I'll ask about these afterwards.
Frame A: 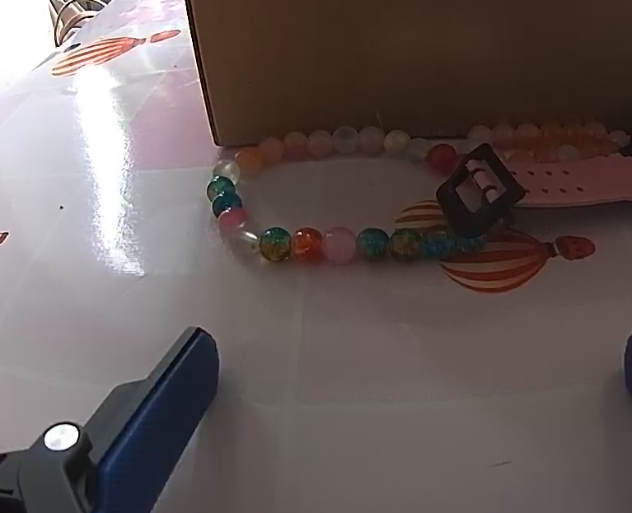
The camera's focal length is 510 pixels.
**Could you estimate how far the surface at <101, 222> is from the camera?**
about 20.4 cm

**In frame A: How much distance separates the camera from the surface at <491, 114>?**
about 20.1 cm

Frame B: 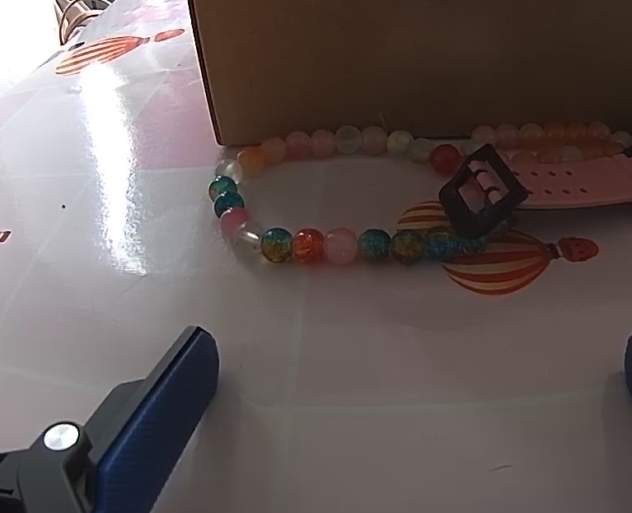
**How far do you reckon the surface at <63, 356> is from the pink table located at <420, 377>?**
about 11.6 cm

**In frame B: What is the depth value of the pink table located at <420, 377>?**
about 13.8 cm

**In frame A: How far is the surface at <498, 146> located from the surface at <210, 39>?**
about 12.6 cm

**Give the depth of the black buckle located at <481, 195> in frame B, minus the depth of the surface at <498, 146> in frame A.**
-3.2 cm

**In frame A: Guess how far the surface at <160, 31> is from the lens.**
about 36.0 cm

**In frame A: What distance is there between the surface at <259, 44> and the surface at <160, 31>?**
about 21.9 cm

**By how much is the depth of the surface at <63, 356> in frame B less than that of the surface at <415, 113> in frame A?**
5.0 cm

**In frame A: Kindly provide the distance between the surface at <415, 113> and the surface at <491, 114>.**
about 3.3 cm

